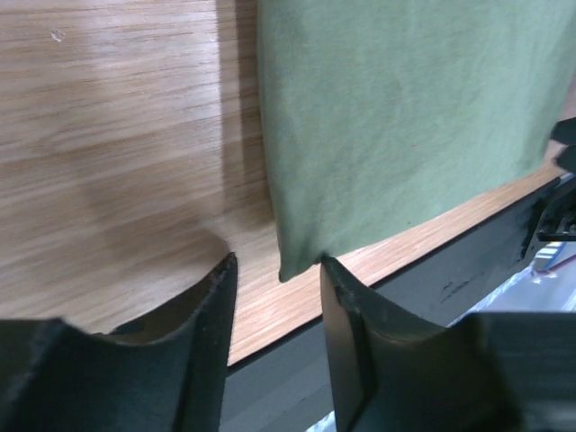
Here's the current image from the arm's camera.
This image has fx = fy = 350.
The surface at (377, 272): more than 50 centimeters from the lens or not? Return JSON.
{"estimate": false}
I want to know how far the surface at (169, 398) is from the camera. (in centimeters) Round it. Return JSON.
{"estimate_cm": 6}
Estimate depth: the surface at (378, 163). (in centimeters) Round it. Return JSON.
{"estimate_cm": 17}
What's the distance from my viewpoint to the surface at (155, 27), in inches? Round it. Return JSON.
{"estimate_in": 4}
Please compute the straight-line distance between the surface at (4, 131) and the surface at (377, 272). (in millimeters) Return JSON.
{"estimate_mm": 196}
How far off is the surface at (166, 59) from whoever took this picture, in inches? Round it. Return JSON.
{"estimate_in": 4}
